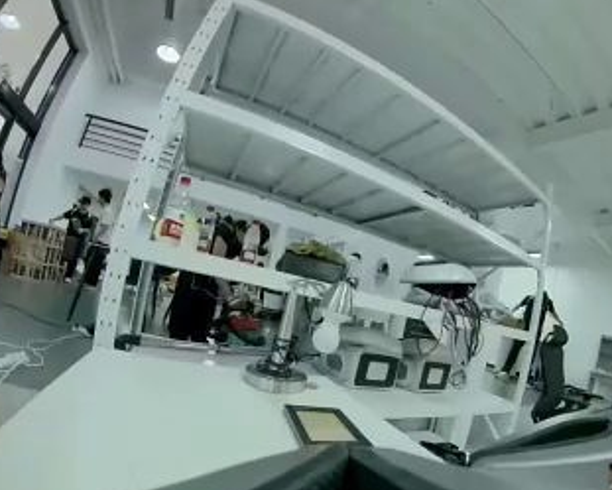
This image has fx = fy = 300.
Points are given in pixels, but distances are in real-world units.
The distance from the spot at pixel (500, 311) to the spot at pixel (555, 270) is 14.1 feet.
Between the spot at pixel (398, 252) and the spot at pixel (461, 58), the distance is 10.1 feet.
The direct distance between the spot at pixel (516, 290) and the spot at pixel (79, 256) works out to 25.3 feet.
